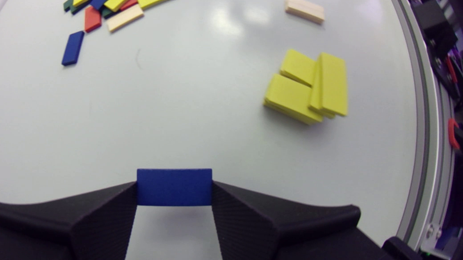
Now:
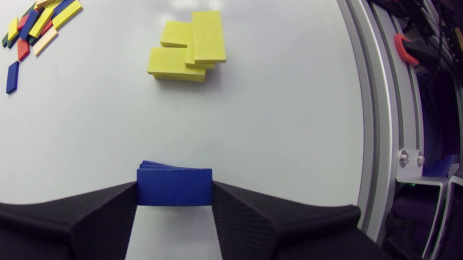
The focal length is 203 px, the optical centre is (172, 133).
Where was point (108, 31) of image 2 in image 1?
[211, 32]
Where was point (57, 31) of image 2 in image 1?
[142, 12]
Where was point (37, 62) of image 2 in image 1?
[110, 39]
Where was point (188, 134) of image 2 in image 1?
[283, 174]
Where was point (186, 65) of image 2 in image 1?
[308, 107]
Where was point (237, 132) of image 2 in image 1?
[324, 182]
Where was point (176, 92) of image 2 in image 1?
[280, 126]
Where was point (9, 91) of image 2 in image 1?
[65, 63]
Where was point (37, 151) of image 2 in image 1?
[91, 144]
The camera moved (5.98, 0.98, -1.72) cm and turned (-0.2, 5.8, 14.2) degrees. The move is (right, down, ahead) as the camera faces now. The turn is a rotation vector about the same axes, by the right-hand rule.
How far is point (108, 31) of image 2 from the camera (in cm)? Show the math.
In image 1: (211, 32)
Lens distortion: too large to triangulate
Estimated depth ≈ 17.9 cm
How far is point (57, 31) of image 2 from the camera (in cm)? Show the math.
In image 1: (142, 12)
Lens distortion: too large to triangulate
Estimated depth ≈ 19.0 cm
